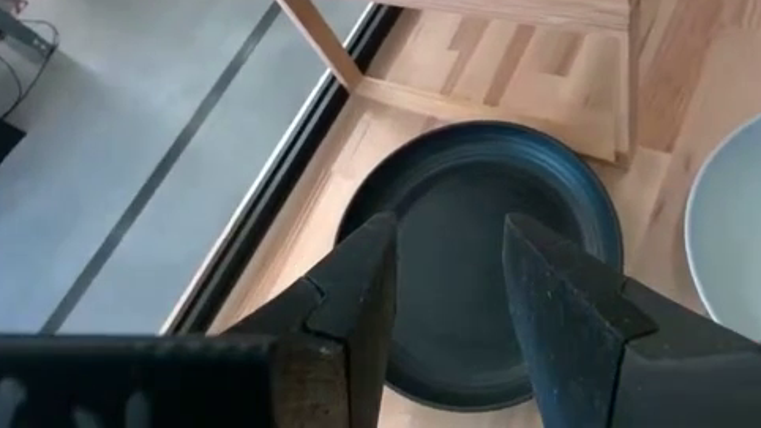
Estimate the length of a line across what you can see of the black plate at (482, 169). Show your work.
True size: about 17.8 cm
Edges: (444, 129), (526, 373)
Apparent size = sqrt((526 - 444)^2 + (373 - 129)^2) = 257 px
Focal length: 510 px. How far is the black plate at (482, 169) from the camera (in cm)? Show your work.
Distance from the camera = focal length * true size / apparent size = 510 * 17.8 / 257 = 35.3 cm
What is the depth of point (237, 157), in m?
1.712
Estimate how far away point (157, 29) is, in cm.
232.7
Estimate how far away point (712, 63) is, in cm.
37.2
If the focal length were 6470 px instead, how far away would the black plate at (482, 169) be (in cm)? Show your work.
Distance from the camera = focal length * true size / apparent size = 6470 * 17.8 / 257 = 448.1 cm
